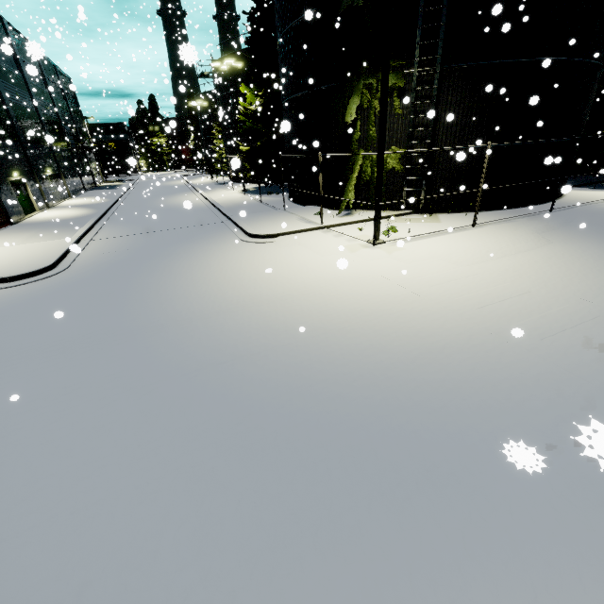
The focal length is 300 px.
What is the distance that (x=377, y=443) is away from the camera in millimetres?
3928

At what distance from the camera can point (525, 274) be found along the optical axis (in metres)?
8.41

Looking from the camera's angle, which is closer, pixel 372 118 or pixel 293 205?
pixel 372 118

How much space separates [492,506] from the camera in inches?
125

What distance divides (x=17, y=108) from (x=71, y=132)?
17493 millimetres

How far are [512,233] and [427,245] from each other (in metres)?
3.67

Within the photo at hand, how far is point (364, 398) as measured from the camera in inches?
181

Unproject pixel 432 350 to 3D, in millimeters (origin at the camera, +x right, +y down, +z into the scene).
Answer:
(2421, 900, 5594)

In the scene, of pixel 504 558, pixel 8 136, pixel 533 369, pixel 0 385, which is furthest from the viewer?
pixel 8 136

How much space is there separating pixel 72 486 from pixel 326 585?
10.3 feet

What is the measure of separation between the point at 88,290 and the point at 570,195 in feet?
79.5

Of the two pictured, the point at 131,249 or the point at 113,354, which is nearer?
the point at 113,354

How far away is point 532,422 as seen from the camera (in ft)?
13.4

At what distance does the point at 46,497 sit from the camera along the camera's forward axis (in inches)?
139

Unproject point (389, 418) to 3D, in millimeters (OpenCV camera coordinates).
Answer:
(1229, 1640, 4250)

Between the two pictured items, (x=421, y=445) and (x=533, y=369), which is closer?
(x=421, y=445)

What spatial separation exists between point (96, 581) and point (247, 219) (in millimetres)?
15100

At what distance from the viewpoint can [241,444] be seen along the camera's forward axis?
13.3 feet

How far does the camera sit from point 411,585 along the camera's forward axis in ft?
8.70

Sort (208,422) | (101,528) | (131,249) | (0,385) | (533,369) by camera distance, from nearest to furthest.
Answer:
(101,528), (208,422), (533,369), (0,385), (131,249)

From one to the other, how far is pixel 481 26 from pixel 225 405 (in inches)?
657

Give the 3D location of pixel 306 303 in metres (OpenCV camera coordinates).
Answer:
(0.11, 0.04, 7.57)

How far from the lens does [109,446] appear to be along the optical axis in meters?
4.12
